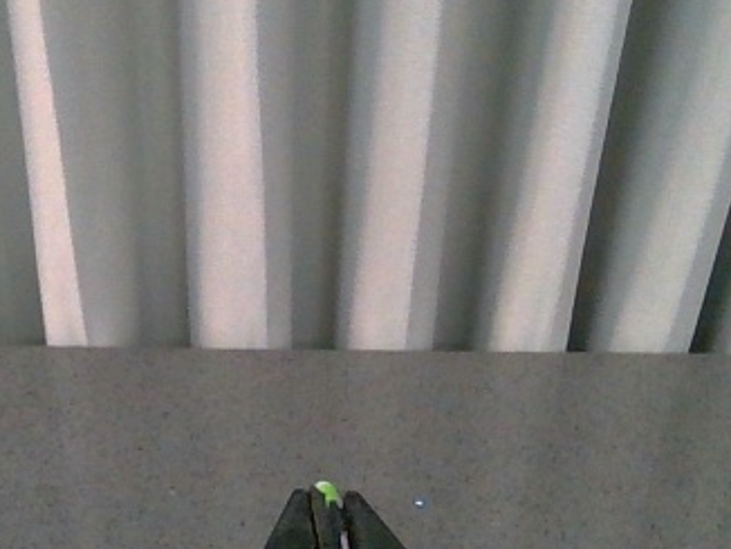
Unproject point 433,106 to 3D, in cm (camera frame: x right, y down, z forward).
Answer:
(4.2, -10.7, 58.9)

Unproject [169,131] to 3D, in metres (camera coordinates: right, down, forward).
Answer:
(-0.139, -0.101, 0.623)

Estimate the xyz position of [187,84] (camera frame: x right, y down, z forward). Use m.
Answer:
(-0.118, -0.126, 0.585)

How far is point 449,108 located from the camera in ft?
1.97

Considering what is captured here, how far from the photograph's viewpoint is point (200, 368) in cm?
62.9

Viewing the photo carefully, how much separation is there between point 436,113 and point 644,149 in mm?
145

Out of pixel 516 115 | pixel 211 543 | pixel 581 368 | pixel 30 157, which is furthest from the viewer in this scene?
pixel 581 368

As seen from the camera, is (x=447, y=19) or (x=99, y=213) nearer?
(x=447, y=19)

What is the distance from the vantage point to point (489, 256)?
2.225 feet

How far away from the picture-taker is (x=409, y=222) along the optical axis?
2.066 feet

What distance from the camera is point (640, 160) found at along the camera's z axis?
0.63m

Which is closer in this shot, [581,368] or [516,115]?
[516,115]

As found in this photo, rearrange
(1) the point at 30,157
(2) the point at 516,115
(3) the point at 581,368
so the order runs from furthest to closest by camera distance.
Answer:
(3) the point at 581,368 → (2) the point at 516,115 → (1) the point at 30,157

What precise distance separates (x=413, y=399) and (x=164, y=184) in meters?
0.23

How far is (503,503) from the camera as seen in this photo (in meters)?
0.52

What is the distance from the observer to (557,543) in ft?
1.62

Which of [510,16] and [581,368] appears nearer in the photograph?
[510,16]

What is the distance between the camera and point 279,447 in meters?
0.55

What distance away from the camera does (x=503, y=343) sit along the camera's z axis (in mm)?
691

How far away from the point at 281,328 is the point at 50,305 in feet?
0.57

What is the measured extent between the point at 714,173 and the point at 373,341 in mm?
254

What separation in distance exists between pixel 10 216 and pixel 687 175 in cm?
46.9

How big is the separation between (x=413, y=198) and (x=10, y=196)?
0.950ft
